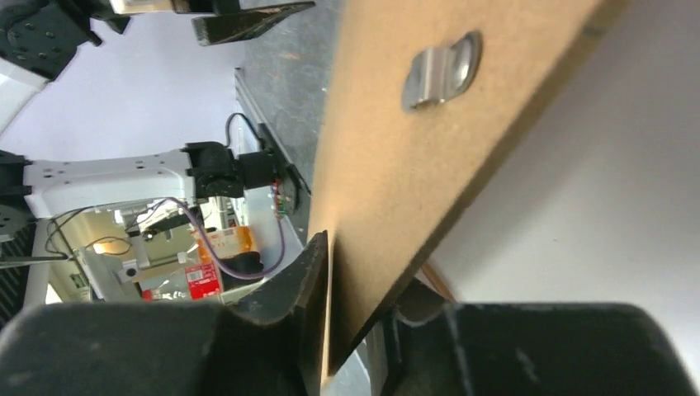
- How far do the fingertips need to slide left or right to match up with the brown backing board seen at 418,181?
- 1.7 cm right.
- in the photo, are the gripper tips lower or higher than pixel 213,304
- Higher.
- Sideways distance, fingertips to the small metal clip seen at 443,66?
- 1.9 cm right.
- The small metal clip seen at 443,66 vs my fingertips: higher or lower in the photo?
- Higher.
